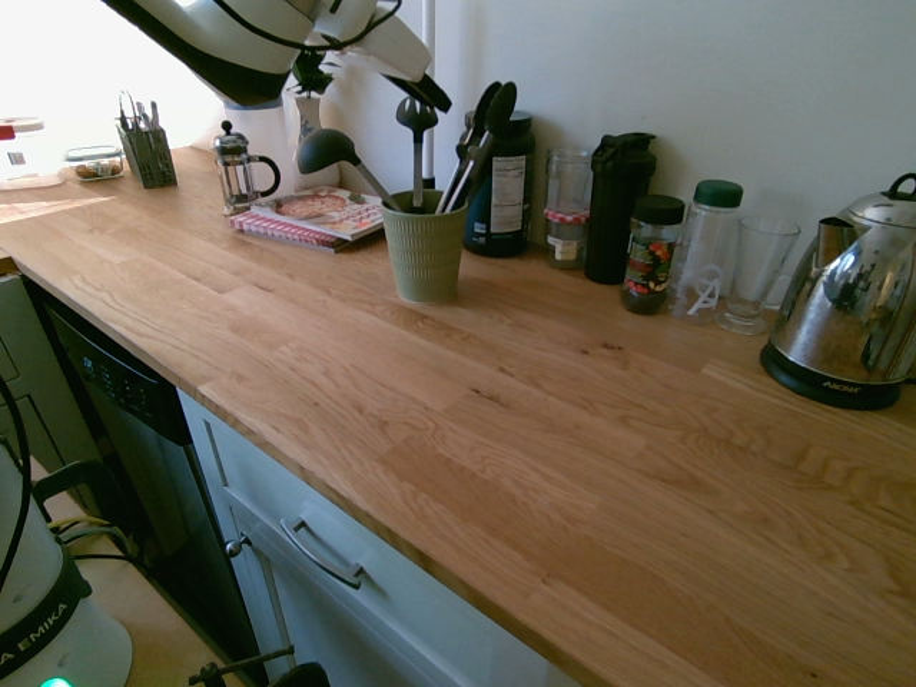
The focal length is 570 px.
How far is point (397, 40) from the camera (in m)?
0.61
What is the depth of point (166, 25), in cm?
46.6
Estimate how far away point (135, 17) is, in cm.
45.3
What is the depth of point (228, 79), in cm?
52.4
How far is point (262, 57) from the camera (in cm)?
52.8
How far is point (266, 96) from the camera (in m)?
0.55
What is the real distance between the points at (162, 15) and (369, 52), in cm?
21.5
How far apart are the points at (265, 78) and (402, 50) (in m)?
0.16
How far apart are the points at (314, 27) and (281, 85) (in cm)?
6.3
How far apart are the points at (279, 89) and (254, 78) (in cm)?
3.3
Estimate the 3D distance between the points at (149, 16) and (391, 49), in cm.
24.5
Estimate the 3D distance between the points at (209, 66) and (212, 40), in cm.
2.2
